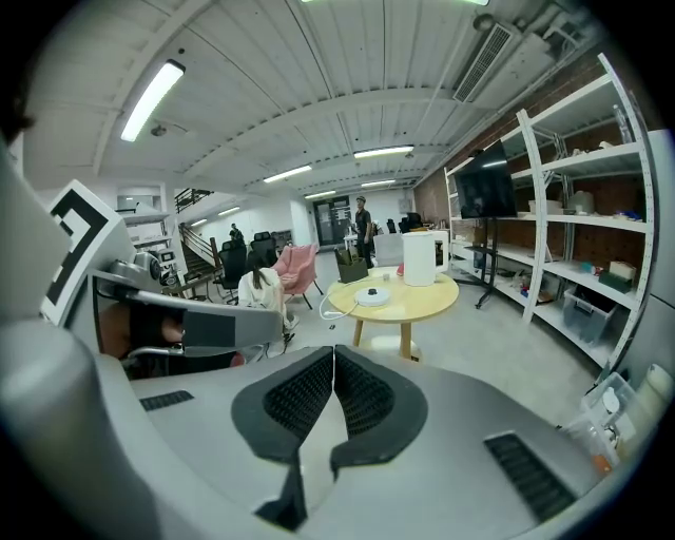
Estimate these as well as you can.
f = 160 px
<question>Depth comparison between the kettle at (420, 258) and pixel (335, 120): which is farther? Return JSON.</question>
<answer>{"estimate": "pixel (335, 120)"}</answer>
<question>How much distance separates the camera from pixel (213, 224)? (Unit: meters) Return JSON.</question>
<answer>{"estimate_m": 5.241}</answer>
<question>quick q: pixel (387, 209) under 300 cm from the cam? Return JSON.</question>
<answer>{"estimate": false}</answer>
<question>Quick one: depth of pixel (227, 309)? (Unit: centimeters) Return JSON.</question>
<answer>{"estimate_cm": 8.4}</answer>
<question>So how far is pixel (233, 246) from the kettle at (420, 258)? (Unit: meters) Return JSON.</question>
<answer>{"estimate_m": 3.042}</answer>
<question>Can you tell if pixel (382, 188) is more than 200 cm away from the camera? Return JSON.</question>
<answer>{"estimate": true}</answer>
